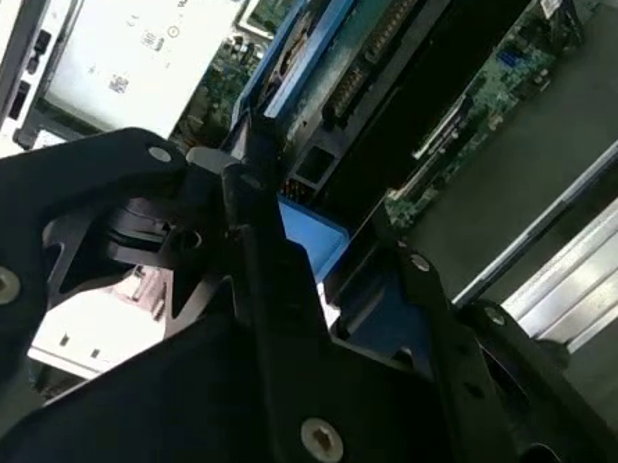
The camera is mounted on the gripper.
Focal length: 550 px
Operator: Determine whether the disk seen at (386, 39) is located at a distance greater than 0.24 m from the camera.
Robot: No.
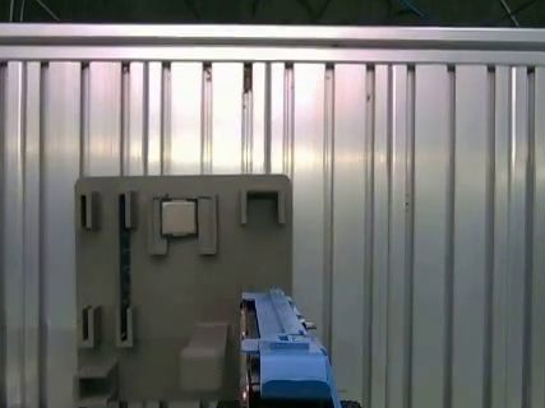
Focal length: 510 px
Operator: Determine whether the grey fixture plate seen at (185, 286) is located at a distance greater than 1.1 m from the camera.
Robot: No.
